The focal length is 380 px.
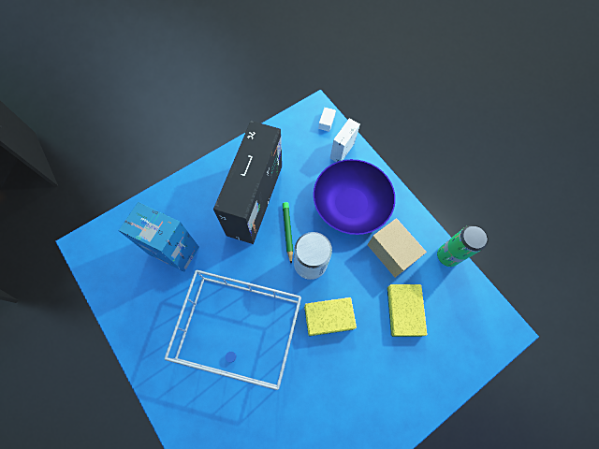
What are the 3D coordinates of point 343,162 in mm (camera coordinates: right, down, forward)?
(101, -145, 889)

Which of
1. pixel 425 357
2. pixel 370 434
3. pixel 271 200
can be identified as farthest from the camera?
pixel 271 200

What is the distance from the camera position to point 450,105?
6.678 feet

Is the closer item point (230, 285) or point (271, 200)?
point (230, 285)

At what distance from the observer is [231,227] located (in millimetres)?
790

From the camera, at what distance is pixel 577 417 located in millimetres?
1523

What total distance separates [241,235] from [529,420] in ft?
4.79

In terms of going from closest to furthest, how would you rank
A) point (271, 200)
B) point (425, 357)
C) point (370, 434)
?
1. point (370, 434)
2. point (425, 357)
3. point (271, 200)

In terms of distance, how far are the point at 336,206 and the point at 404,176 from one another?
3.593ft

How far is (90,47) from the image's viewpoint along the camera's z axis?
2.11 meters

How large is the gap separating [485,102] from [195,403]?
2.04 metres

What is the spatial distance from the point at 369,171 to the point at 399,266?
0.24m

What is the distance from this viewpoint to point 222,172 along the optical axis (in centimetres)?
92.0

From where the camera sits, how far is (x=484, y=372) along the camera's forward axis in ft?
2.55

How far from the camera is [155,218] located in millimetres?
704

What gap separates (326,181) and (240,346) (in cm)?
41.1

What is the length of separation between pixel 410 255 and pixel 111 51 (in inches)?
82.05

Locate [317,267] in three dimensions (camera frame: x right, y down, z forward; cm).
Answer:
(3.5, 8.4, 73.7)

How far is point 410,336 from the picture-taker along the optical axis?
789mm

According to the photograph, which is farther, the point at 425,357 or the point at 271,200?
the point at 271,200

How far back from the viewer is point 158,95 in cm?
200.8

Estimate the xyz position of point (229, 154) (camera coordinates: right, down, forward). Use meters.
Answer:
(-0.171, -0.171, 0.937)

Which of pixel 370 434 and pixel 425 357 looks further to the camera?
pixel 425 357
